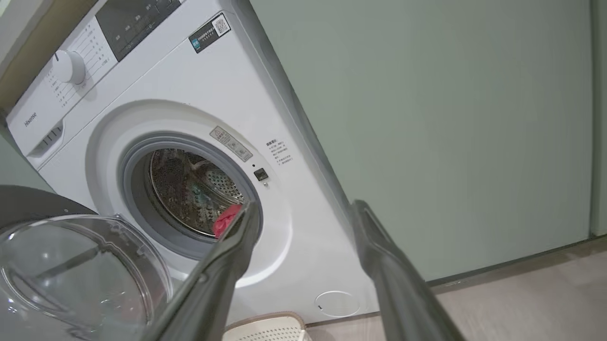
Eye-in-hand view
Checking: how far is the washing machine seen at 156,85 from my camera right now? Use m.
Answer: 0.398 m.
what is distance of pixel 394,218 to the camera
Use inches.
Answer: 19.0 in.
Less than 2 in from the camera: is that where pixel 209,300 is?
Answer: No.
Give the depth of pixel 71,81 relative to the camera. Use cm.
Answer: 40.4 cm.
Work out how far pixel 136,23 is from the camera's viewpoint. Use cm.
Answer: 35.8 cm.
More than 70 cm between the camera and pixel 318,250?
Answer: No.
